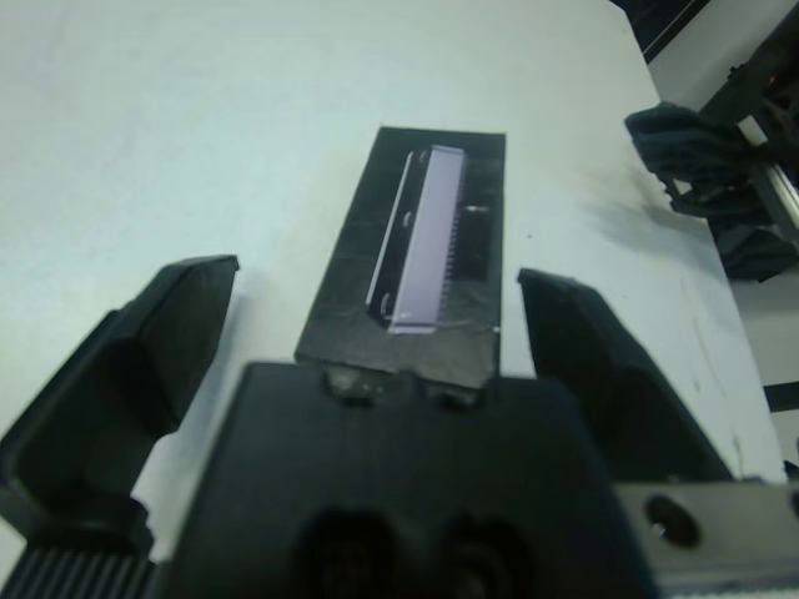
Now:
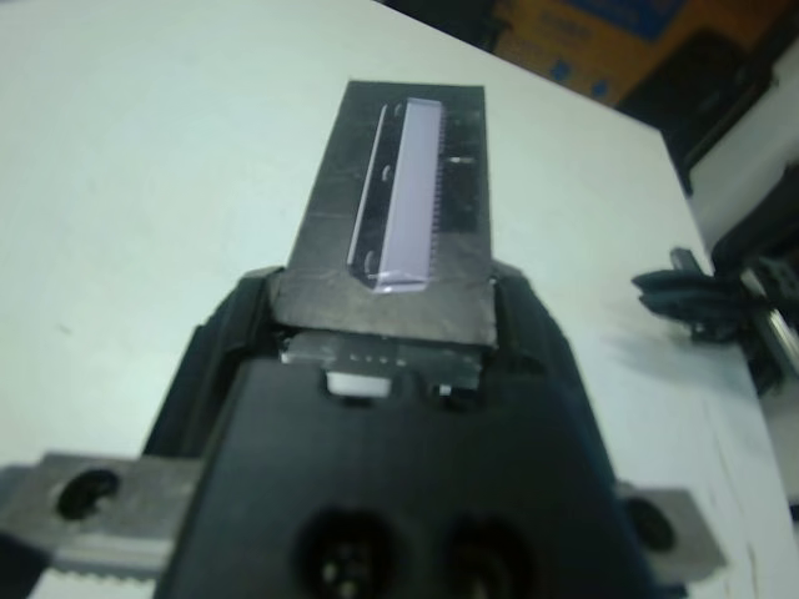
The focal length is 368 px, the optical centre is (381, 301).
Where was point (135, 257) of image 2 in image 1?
out of view
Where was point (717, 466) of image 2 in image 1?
[697, 345]
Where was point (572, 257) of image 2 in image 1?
[545, 115]
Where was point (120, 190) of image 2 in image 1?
out of view
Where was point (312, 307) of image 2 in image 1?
moved
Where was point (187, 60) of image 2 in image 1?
out of view
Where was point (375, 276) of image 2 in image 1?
moved
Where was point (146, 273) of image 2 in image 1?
out of view
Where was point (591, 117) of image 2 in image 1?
out of view
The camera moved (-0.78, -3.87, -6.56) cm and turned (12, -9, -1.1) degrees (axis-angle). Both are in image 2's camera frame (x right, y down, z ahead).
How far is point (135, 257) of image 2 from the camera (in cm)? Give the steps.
Match in image 1: out of view, so can't triangulate
Depth ≈ 23.2 cm
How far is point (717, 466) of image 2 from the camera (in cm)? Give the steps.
Match in image 1: (697, 345)
Lens distortion: too large to triangulate
Depth ≈ 23.7 cm
